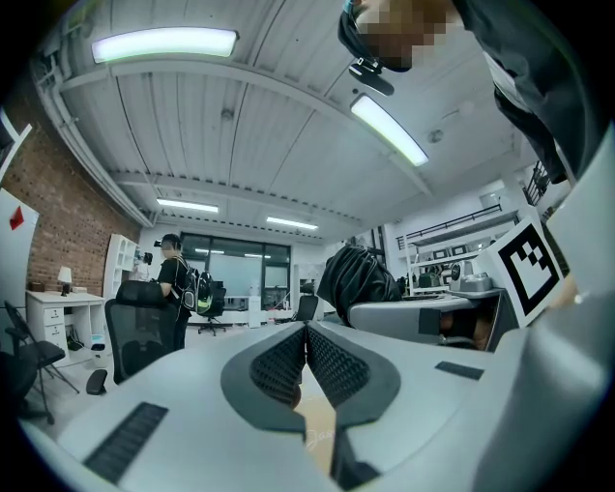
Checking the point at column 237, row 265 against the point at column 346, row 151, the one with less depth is the point at column 346, row 151.
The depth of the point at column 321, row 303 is 4.52 m.
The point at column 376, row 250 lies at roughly 7.20 m from the camera.
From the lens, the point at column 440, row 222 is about 5.42 m away.
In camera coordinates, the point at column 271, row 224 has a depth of 4.19 m.
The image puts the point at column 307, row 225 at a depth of 3.34 m.
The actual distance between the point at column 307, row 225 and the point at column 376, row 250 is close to 5.34 m.
